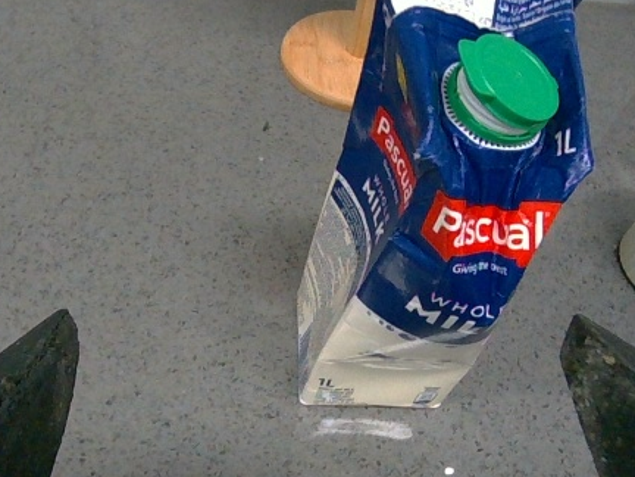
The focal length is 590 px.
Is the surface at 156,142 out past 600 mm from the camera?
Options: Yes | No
No

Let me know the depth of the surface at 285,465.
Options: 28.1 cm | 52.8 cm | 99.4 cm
28.1 cm

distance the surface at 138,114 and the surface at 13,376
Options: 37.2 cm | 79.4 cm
37.2 cm

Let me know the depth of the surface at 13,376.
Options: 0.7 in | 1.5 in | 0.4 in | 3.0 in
3.0 in

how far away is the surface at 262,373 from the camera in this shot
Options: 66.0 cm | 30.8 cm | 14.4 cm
30.8 cm

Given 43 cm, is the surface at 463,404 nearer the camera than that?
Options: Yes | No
Yes

